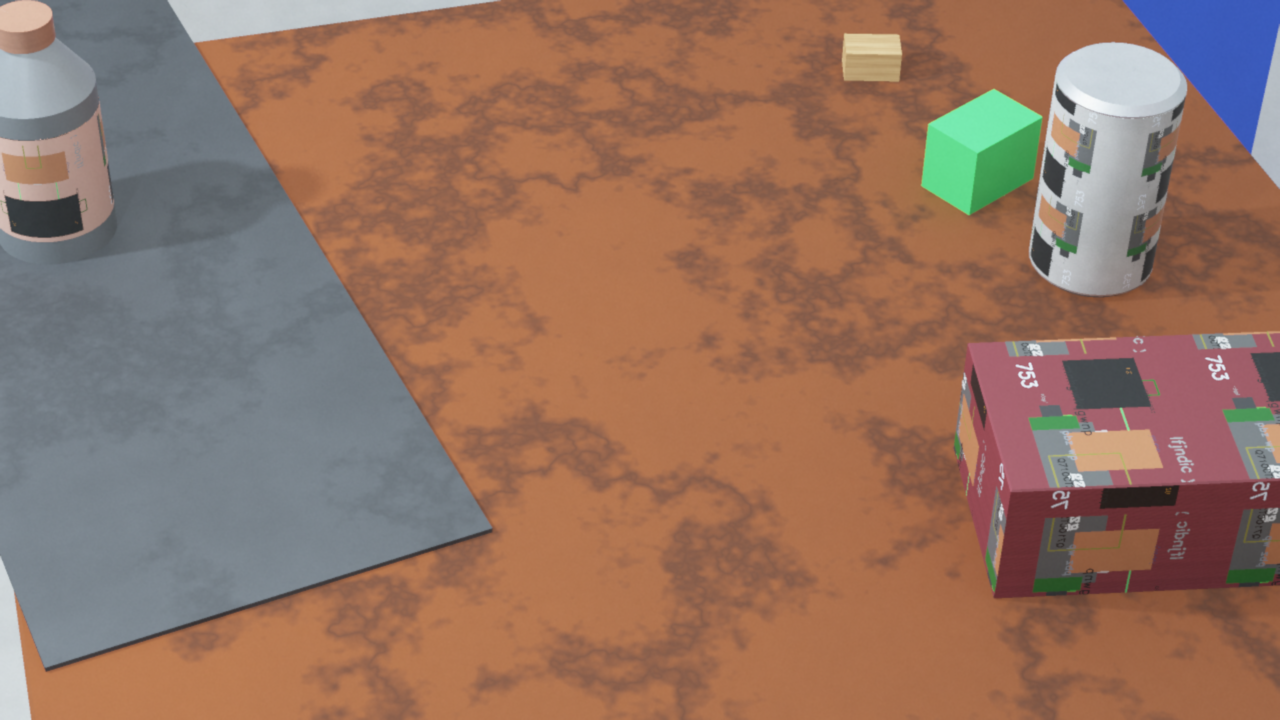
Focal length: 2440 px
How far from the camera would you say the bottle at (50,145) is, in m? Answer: about 1.25 m
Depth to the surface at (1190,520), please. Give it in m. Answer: about 1.10 m
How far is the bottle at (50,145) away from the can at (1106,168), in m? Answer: about 0.54 m
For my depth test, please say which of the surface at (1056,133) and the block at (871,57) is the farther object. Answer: the block at (871,57)
